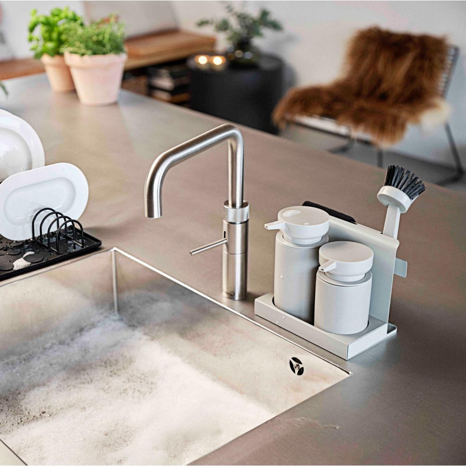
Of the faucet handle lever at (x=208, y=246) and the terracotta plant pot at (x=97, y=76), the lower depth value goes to the faucet handle lever.
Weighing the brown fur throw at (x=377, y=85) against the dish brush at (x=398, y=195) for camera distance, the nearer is the dish brush.
